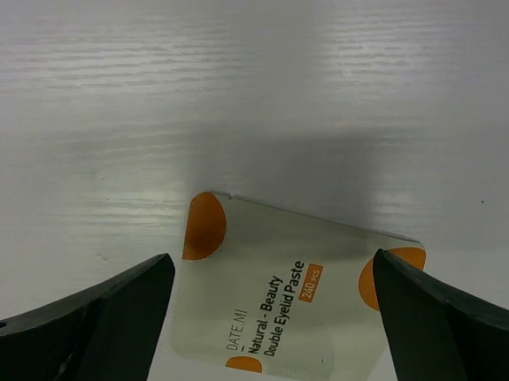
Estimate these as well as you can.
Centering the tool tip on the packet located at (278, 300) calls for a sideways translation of 0.002 meters to the right.
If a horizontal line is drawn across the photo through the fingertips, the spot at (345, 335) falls below it.
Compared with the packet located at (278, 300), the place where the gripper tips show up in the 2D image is higher.
